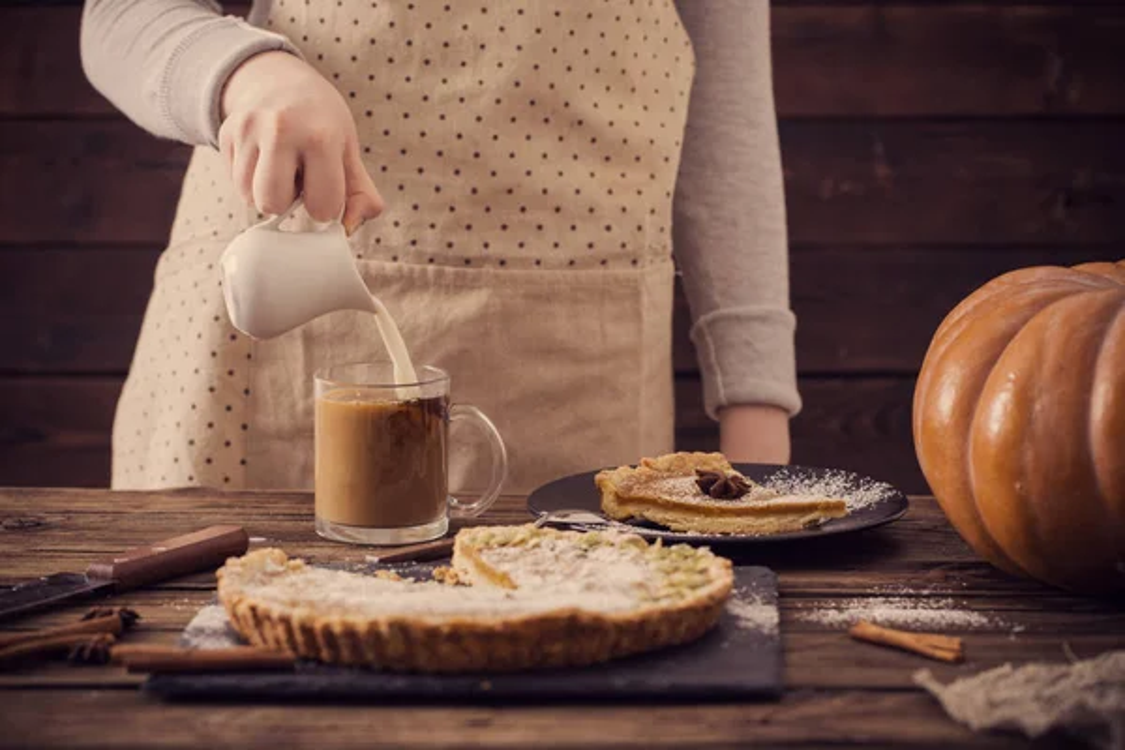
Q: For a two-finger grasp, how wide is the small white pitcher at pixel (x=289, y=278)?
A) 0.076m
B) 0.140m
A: A
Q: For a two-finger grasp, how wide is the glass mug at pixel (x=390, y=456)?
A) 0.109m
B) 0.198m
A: A
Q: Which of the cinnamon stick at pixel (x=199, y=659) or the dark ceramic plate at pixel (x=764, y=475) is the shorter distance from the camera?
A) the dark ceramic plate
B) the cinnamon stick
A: B
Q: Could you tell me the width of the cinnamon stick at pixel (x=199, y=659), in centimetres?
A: 1.0cm
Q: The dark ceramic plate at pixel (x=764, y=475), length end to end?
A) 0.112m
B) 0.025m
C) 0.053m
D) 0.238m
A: D
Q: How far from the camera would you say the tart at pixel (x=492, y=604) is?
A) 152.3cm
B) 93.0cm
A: B
